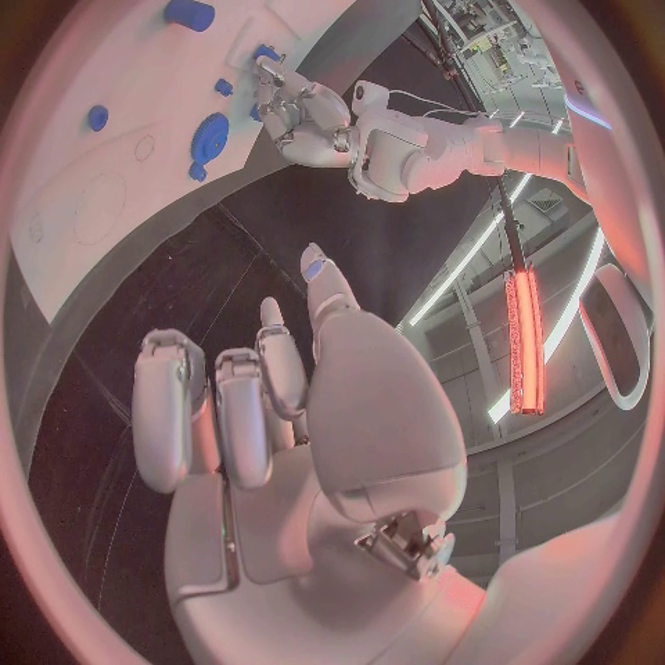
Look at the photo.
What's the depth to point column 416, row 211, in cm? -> 100.8 centimeters
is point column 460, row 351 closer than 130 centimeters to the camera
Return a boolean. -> False
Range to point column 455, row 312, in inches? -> 95.0 inches
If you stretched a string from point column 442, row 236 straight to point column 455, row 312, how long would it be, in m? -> 1.725 meters
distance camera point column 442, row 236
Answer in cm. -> 112.2 centimeters
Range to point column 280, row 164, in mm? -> 518 millimeters
